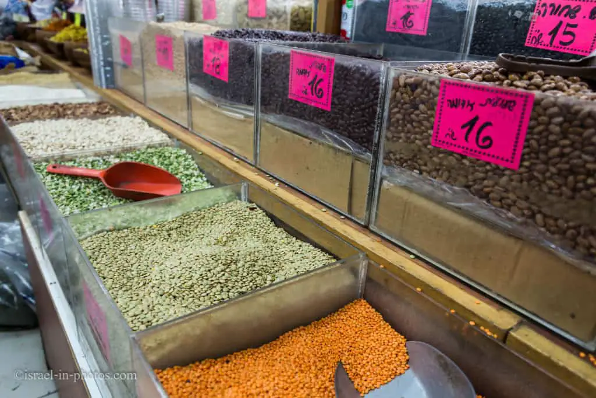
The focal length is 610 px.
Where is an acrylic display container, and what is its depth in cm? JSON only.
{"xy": [321, 129], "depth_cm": 98.9}
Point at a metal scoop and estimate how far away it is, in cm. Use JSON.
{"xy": [128, 179], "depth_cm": 122.0}
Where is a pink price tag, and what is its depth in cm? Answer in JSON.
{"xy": [482, 122], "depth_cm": 75.0}
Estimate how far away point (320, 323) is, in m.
0.898
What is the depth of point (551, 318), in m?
0.738
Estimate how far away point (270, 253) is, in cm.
97.7
